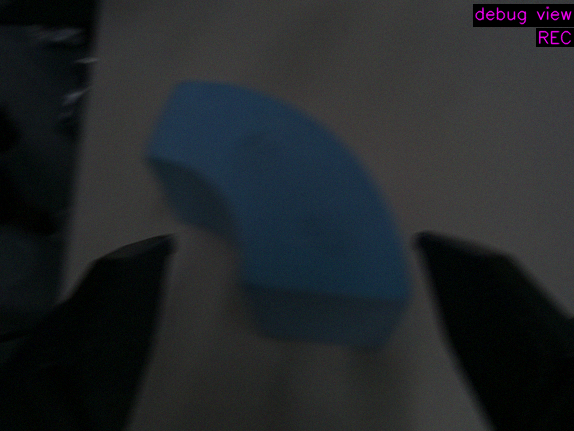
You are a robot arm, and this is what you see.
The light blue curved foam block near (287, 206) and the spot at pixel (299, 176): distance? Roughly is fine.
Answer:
12 mm
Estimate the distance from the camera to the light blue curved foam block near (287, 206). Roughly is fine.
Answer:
109 mm
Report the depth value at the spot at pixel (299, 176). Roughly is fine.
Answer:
115 mm
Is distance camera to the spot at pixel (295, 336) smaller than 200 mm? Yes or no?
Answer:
Yes
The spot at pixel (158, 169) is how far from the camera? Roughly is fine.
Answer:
128 mm
